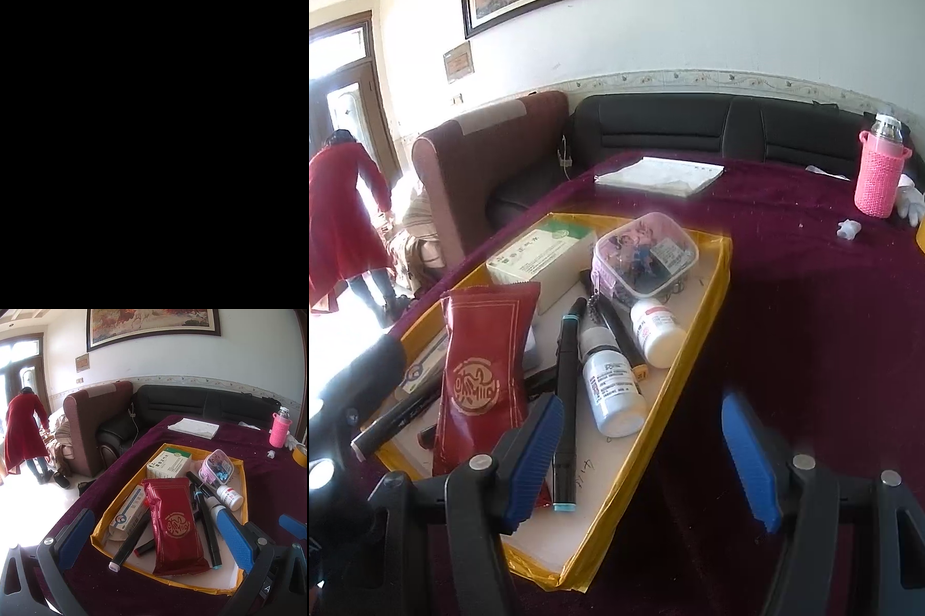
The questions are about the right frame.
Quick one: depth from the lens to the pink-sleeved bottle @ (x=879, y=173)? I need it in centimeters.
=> 35.9cm
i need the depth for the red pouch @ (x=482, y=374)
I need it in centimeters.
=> 19.7cm
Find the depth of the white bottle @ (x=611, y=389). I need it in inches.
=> 7.7in
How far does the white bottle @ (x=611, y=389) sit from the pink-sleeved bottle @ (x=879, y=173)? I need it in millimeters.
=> 543mm
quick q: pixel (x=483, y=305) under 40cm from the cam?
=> yes
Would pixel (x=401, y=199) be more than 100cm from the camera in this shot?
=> yes
